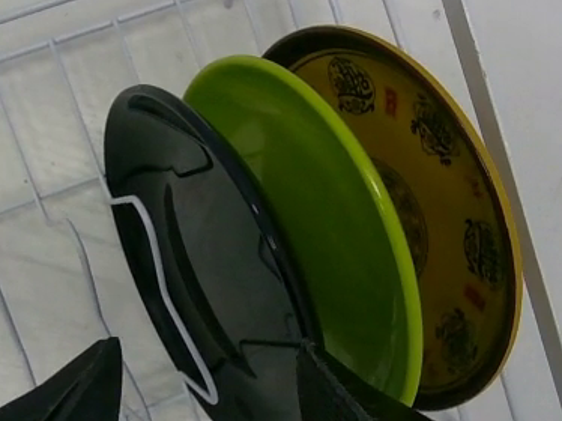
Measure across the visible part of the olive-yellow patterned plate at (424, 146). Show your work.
True span: about 12.1 cm
Edge pixels: (344, 28), (494, 377)
Span in the image = sqrt((494 - 344)^2 + (377 - 28)^2) = 380 px
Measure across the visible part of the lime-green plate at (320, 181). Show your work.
True span: about 11.3 cm
Edge pixels: (235, 55), (419, 378)
Span in the image = sqrt((419 - 235)^2 + (378 - 55)^2) = 372 px
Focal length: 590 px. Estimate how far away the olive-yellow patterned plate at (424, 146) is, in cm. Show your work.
Depth = focal length * true span / span in the image = 590 * 12.1 / 380 = 18.8 cm
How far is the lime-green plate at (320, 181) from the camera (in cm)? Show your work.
Depth = focal length * true span / span in the image = 590 * 11.3 / 372 = 17.9 cm
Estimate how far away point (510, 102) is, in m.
0.31
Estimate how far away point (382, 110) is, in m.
0.20
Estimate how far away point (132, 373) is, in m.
0.29
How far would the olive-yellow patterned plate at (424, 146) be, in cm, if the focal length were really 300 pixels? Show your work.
Depth = focal length * true span / span in the image = 300 * 12.1 / 380 = 9.6 cm
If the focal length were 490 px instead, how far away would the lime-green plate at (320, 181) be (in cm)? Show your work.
Depth = focal length * true span / span in the image = 490 * 11.3 / 372 = 14.9 cm
